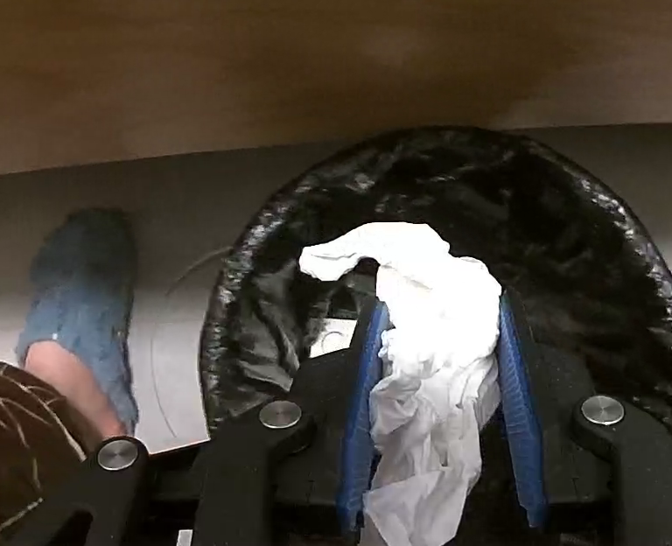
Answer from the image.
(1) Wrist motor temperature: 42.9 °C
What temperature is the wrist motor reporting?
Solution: 42.9 °C
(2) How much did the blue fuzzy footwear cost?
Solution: The photo can't tell me what the footwear cost.
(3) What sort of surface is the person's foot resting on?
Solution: a light grey floor
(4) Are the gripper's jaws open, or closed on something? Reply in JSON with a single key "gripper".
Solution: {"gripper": "closed on something"}
(5) I'd like the distance from the camera to point <500, 243>. In inches, please.
Solution: 14.7 inches
